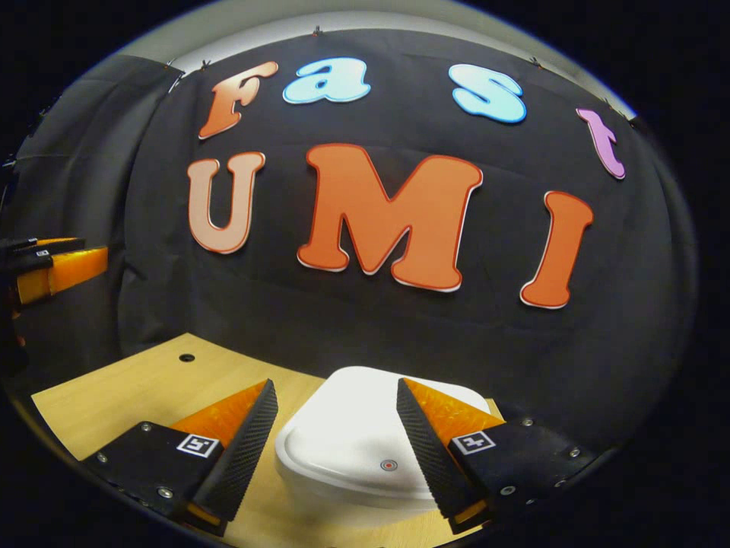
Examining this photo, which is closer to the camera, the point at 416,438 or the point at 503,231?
the point at 416,438

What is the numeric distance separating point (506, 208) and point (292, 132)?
0.463 meters

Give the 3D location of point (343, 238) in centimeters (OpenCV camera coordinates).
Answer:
(-4.1, -8.0, 49.1)

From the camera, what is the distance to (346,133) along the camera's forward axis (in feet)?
1.406

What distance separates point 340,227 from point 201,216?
38.4cm

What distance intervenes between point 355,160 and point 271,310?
0.432m

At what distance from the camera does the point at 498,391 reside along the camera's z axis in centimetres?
52.3

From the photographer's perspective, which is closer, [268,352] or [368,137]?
[368,137]

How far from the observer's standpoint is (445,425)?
0.088 metres

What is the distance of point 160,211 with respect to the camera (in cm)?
48.7

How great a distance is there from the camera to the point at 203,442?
0.176 ft

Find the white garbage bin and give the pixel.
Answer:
[369, 449]

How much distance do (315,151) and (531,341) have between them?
2.182 feet

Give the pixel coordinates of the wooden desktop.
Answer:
(148, 388)

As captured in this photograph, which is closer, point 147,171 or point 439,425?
point 439,425

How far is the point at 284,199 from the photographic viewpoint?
495 millimetres

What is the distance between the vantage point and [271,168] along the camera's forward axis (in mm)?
478

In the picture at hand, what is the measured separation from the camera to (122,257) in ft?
1.470

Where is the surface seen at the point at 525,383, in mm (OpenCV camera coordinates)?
(439, 302, 502)
